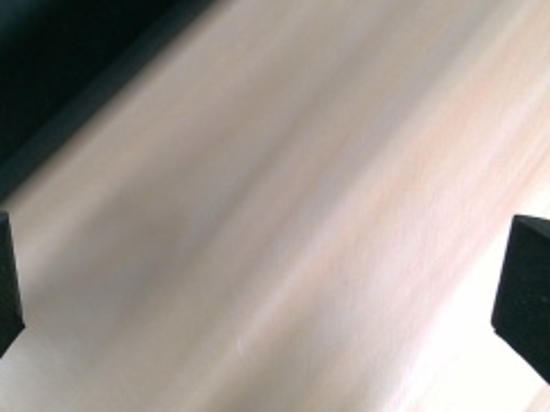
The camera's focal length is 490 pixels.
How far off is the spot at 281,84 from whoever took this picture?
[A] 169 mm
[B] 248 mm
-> B
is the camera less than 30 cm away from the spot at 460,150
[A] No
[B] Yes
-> B
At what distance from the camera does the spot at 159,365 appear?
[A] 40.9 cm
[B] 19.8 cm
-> B
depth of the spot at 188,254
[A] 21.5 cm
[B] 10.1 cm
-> A
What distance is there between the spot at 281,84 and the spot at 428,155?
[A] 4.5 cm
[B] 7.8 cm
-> B
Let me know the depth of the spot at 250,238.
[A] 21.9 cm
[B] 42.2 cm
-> A
